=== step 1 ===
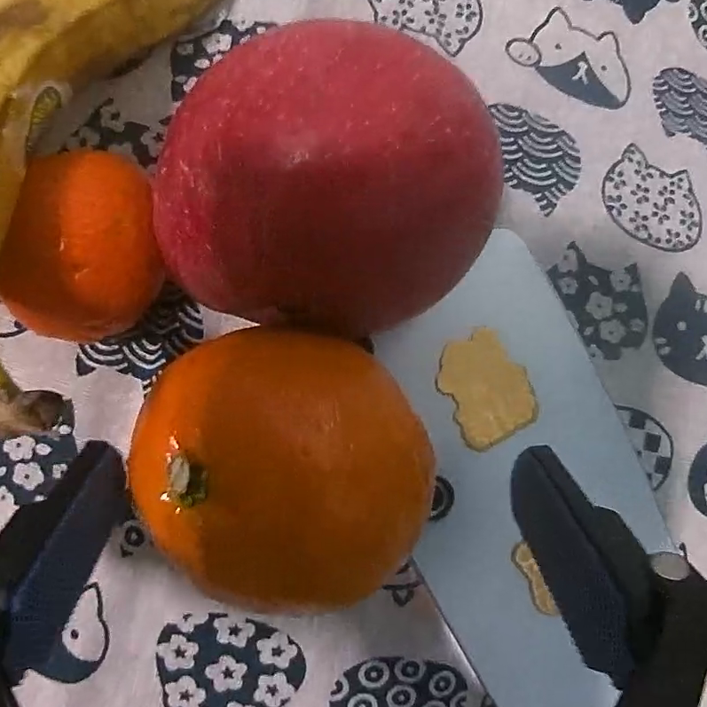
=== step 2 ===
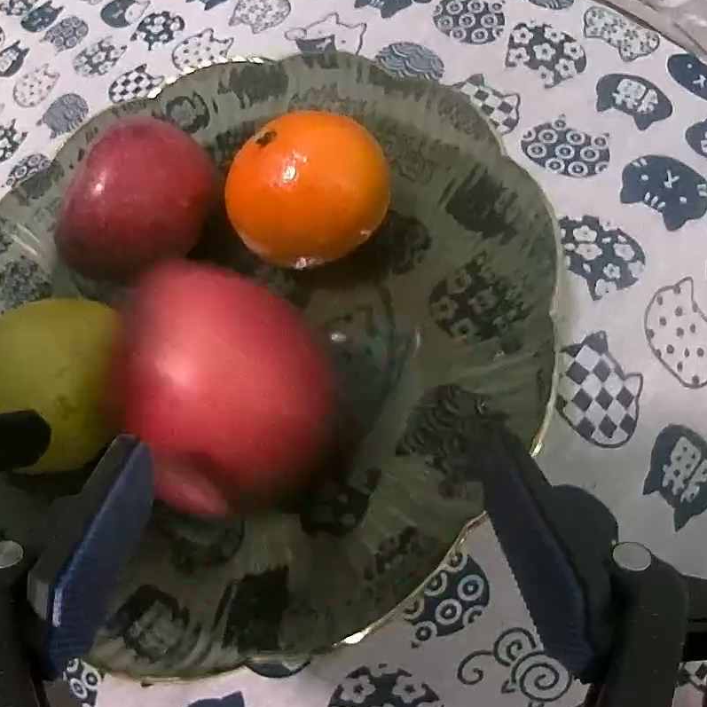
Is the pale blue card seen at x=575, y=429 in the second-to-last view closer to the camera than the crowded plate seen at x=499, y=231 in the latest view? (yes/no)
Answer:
Yes
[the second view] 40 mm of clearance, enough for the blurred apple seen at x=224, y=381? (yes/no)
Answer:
No
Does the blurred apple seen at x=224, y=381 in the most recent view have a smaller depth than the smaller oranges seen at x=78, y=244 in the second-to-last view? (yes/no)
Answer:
No
